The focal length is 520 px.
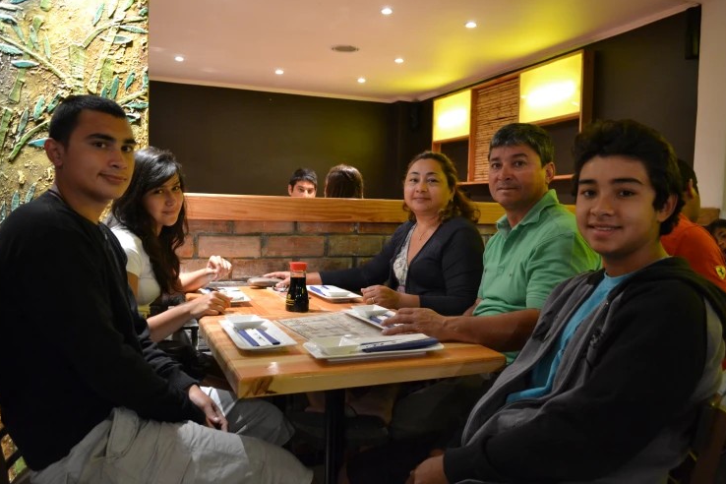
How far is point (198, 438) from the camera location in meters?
1.18

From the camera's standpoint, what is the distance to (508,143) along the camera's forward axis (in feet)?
6.18

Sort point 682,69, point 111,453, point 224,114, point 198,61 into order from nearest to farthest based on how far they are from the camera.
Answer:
point 111,453
point 682,69
point 198,61
point 224,114

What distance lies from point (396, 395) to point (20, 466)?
1421mm

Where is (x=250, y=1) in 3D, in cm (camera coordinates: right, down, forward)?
(-91, -194, 415)

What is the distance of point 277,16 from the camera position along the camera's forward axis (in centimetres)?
447

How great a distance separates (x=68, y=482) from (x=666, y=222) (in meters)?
1.39

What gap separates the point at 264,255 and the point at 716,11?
3.65m

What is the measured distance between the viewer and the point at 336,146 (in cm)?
795

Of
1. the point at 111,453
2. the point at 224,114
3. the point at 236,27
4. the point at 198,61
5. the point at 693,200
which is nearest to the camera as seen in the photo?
the point at 111,453

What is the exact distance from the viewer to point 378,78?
6.67m

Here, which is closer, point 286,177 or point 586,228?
point 586,228

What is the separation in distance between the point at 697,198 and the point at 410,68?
15.1 feet

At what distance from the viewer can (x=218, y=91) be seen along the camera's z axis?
23.8ft

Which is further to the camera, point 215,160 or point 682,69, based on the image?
point 215,160

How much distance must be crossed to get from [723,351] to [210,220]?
2.11m

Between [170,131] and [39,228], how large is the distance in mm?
6505

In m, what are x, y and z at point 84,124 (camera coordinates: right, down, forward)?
(-0.70, -0.30, 1.30)

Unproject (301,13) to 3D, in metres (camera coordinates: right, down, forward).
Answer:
(-0.53, -1.96, 4.41)

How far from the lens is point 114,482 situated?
1082 millimetres

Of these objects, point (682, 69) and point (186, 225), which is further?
point (682, 69)

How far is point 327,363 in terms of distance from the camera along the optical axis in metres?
1.18

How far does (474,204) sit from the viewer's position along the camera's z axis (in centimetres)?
273
